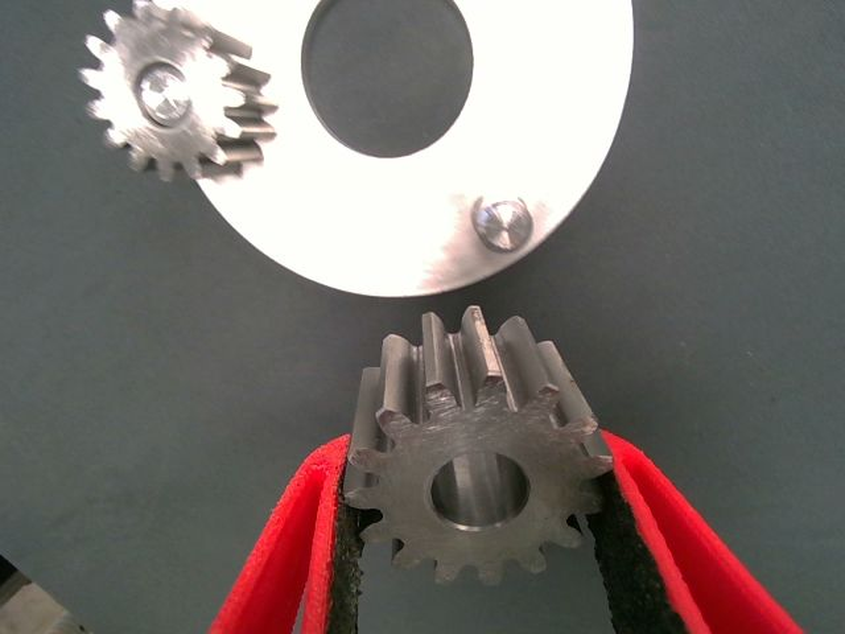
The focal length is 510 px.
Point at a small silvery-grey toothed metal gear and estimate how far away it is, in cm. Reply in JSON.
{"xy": [477, 449], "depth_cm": 7.6}
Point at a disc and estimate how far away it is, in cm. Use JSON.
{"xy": [367, 225], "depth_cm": 15.8}
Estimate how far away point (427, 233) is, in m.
0.16
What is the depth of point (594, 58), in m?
0.14
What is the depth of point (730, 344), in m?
0.17
